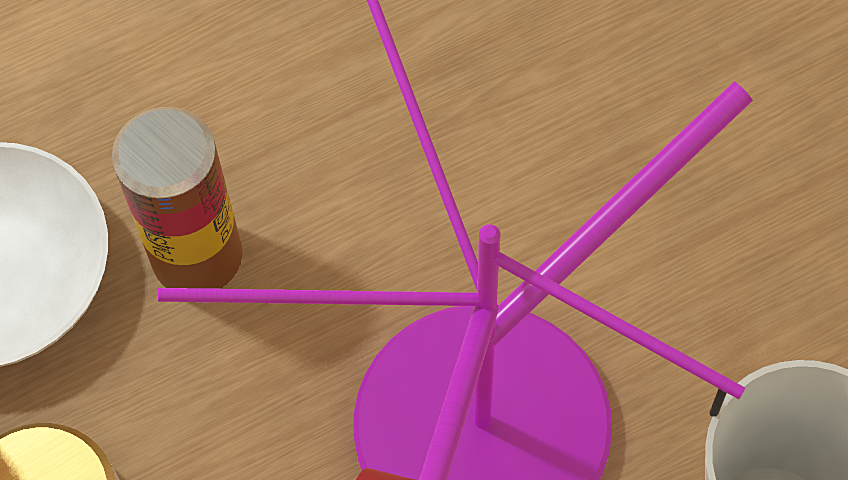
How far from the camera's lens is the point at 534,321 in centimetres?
97.0

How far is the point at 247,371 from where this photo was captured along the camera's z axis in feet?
3.20

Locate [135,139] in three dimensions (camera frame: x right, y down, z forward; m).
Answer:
(-0.148, -0.052, 0.888)

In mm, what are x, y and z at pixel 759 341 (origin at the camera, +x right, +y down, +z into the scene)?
(190, 57, 978)

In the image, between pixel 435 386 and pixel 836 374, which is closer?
pixel 836 374

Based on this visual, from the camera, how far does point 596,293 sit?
0.99m

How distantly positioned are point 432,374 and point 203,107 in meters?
0.23

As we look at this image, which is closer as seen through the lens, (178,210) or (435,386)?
(178,210)

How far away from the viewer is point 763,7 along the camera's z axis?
3.522 feet

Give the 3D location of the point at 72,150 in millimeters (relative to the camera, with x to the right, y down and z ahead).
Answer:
(-211, -54, 1039)

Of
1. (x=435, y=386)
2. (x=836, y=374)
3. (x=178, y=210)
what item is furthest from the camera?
(x=435, y=386)

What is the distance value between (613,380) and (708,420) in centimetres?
5.7

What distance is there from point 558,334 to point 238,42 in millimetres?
278

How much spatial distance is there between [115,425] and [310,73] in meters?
0.25

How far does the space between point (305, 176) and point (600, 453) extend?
0.800ft

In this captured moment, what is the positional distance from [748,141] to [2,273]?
44.5cm

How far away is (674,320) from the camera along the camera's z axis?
3.230 feet

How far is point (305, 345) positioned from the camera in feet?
3.22

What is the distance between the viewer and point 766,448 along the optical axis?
2.718 ft

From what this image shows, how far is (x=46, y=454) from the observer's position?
920 mm

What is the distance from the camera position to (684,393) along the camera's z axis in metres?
0.96

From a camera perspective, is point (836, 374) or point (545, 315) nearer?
point (836, 374)

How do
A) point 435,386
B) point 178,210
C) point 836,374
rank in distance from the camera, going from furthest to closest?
point 435,386 > point 178,210 > point 836,374
